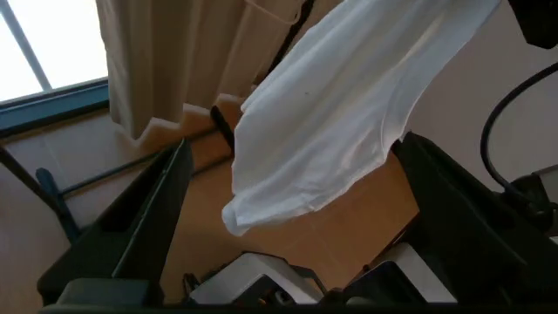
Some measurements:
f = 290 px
Which has the lower depth value, the surface at (517, 124) or the surface at (16, 244)?
Going with the surface at (16, 244).

How far would I have to move to get from the surface at (194, 185) to the surface at (100, 63) in a straight line?
About 2.1 ft, straight-line.

Need depth of the surface at (100, 63) from the camera.
That's 3.7 ft.

Estimate the distance between the camera and the surface at (194, 185).
I'd estimate 4.1 ft.

Looking at this photo, what's the depth of the surface at (105, 109)?
Somewhere near 4.1 ft.

Depth of the surface at (219, 60) from the viewer?
3.6 ft from the camera.

